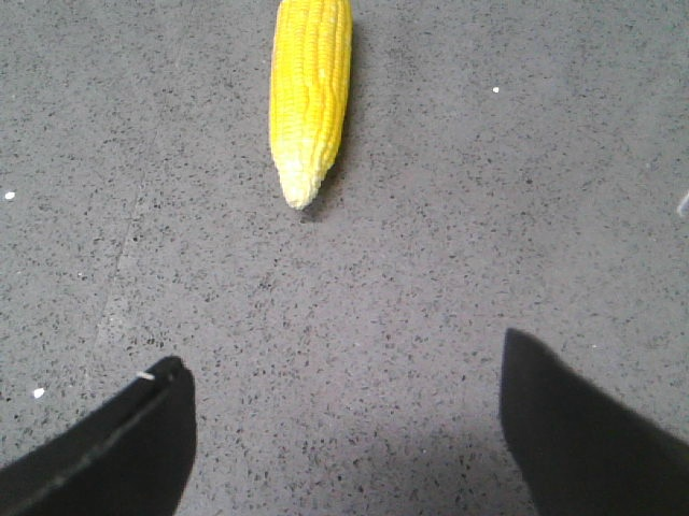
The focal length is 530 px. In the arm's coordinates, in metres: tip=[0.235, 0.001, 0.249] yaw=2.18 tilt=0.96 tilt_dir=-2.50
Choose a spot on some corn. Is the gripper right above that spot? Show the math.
Corn: at (312, 47)
Where the gripper would land: (371, 501)
Error right in the picture ~ -0.024 m
Error up in the picture ~ 0.244 m
Picture right, in the arm's axes = (cos(yaw), sin(yaw)) = (cos(2.18), sin(2.18)) = (-0.572, 0.820)
Picture up, in the arm's axes = (-sin(yaw), cos(yaw)) = (-0.820, -0.572)
Move = error right * picture right + error up * picture up = -0.024 * (-0.572, 0.820) + 0.244 * (-0.820, -0.572) = (-0.186, -0.159) m
New position = tip + move = (0.235, 0.001) + (-0.186, -0.159) = (0.049, -0.158) m
Length of the move = sqrt((-0.186)**2 + (-0.159)**2) = 0.245 m
Lined up (within 0.02 m)? 0.245 >= 0.02, so no
